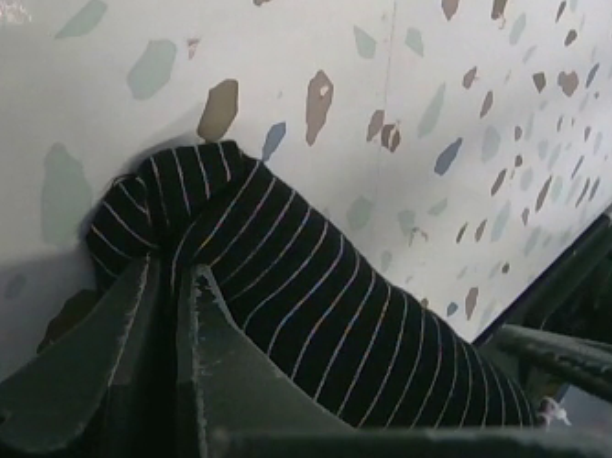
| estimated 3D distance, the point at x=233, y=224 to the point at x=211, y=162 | 1.5 cm |
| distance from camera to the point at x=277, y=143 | 18.8 cm |
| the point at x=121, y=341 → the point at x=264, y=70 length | 9.5 cm |
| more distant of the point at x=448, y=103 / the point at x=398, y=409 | the point at x=448, y=103 |
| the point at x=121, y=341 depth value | 9.7 cm |
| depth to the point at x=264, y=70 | 17.3 cm |
